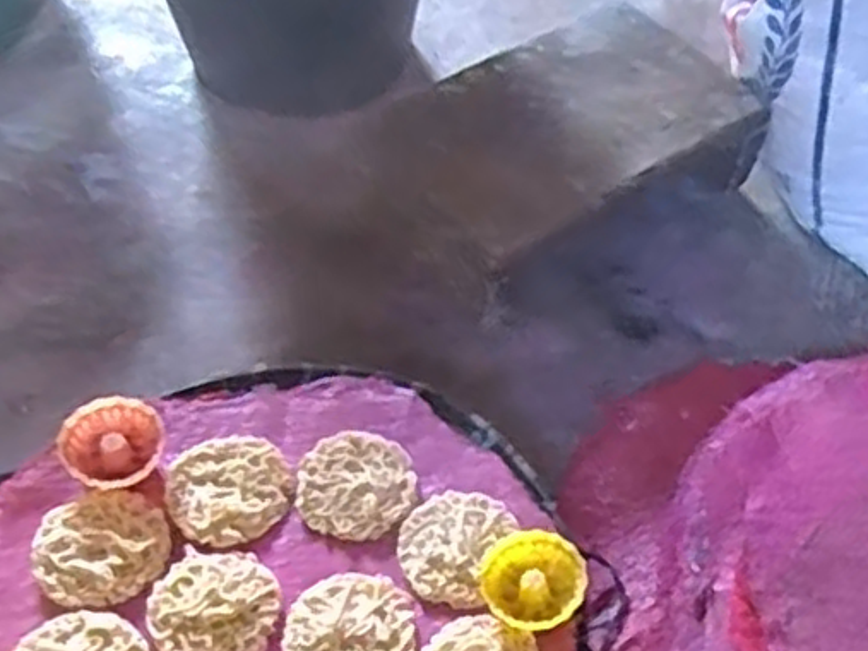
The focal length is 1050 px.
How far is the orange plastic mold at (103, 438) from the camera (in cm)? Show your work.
Opposite edges: (55, 443), (163, 443)
Physical size ≈ 6.8 cm
Apparent size = 163 - 55 = 108 px
Depth = focal length · physical size / apparent size = 1050 · 6.8 / 108 = 66.1 cm
